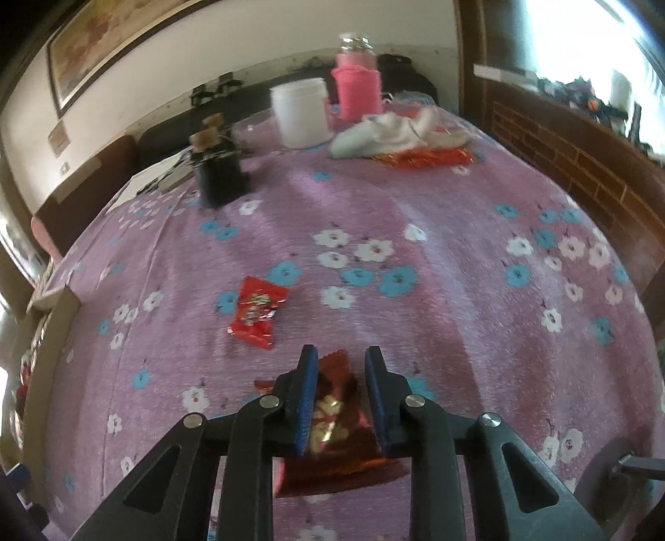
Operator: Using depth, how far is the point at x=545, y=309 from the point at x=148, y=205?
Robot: 21.1 inches
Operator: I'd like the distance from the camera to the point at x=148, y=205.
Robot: 13.3 inches
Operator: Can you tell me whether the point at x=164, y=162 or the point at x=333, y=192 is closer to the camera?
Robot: the point at x=333, y=192
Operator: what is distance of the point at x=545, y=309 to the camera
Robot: 5.0 inches
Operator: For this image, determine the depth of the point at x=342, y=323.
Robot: 5.7 inches
